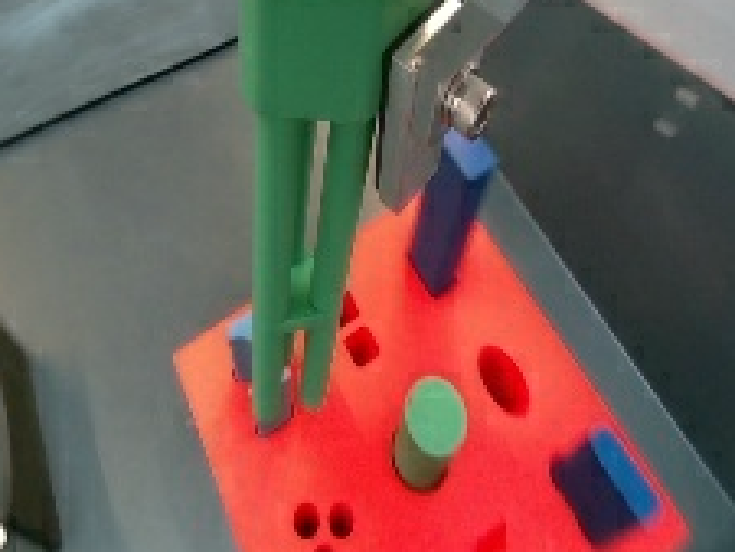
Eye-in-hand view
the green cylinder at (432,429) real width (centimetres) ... 3.3
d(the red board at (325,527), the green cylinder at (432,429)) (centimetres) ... 7.9
